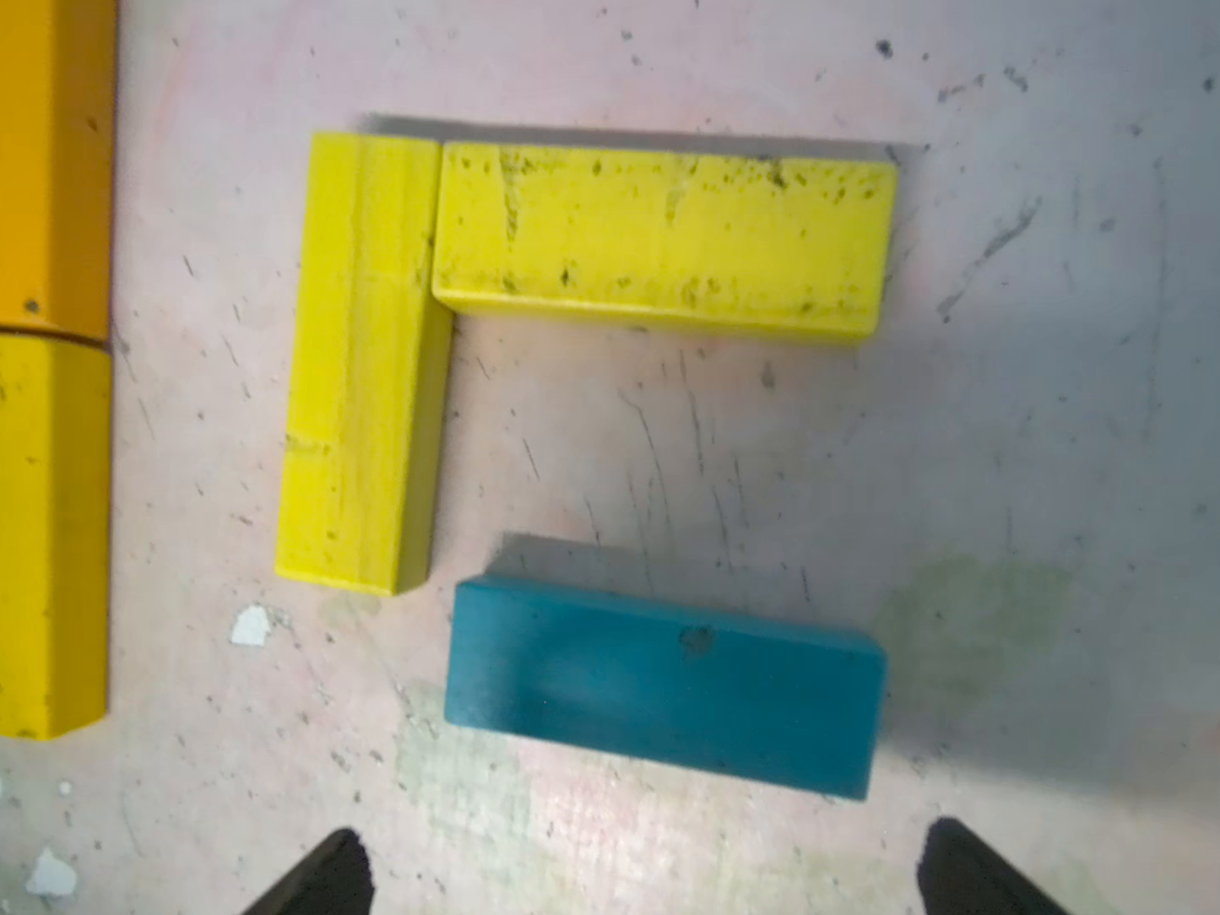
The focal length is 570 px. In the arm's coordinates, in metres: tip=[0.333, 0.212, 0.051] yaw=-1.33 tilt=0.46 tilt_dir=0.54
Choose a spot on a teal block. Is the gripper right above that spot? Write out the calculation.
Teal block: at (642, 679)
Going straight down, the gripper lands at: (650, 780)
Gap right in the image ≈ -0.002 m
Gap up in the image ≈ 0.020 m
Image right, in the arm's axes = (cos(yaw), sin(yaw)) = (cos(-1.33), sin(-1.33)) = (0.238, -0.971)
Image up, in the arm's axes = (-sin(yaw), cos(yaw)) = (0.971, 0.238)
Move = gap right × image right + gap up × image up = -0.002 × (0.238, -0.971) + 0.020 × (0.971, 0.238) = (0.019, 0.007) m
Target = tip + move = (0.333, 0.212) + (0.019, 0.007) = (0.352, 0.219) m
Length of the move = √(0.019² + 0.007²) = 0.02025 m
Lined up (within 0.02 m)? 0.02025 ≥ 0.02, so no
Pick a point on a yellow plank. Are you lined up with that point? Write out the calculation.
Yellow plank: at (29, 387)
Going straight down, the gripper lands at: (650, 780)
Gap right in the image ≈ -0.147 m
Gap up in the image ≈ 0.079 m
Image right, in the arm's axes = (cos(yaw), sin(yaw)) = (cos(-1.33), sin(-1.33)) = (0.238, -0.971)
Image up, in the arm's axes = (-sin(yaw), cos(yaw)) = (0.971, 0.238)
Move = gap right × image right + gap up × image up = -0.147 × (0.238, -0.971) + 0.079 × (0.971, 0.238) = (0.042, 0.162) m
Target = tip + move = (0.333, 0.212) + (0.042, 0.162) = (0.375, 0.374) m
Length of the move = √(0.042² + 0.162²) = 0.167 m
Lined up (within 0.02 m)? 0.167 ≥ 0.02, so no
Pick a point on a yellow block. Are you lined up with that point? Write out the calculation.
Yellow block: at (372, 323)
Going straight down, the gripper lands at: (650, 780)
Gap right in the image ≈ -0.060 m
Gap up in the image ≈ 0.090 m
Image right, in the arm's axes = (cos(yaw), sin(yaw)) = (cos(-1.33), sin(-1.33)) = (0.238, -0.971)
Image up, in the arm's axes = (-sin(yaw), cos(yaw)) = (0.971, 0.238)
Move = gap right × image right + gap up × image up = -0.060 × (0.238, -0.971) + 0.090 × (0.971, 0.238) = (0.073, 0.080) m
Target = tip + move = (0.333, 0.212) + (0.073, 0.080) = (0.406, 0.292) m
Length of the move = √(0.073² + 0.080²) = 0.108 m
Lined up (within 0.02 m)? 0.108 ≥ 0.02, so no
